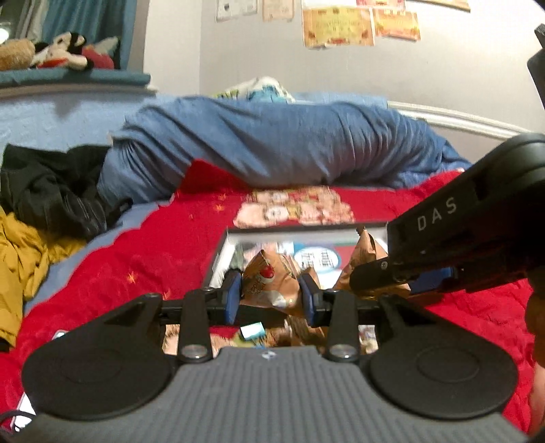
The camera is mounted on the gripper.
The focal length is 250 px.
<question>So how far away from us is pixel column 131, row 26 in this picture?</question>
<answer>91.1 cm.</answer>
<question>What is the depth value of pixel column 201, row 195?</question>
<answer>74.9 cm.</answer>
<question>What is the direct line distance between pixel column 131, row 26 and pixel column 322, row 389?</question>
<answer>154.9 cm.</answer>
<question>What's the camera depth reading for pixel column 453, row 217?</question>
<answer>7.3 cm.</answer>
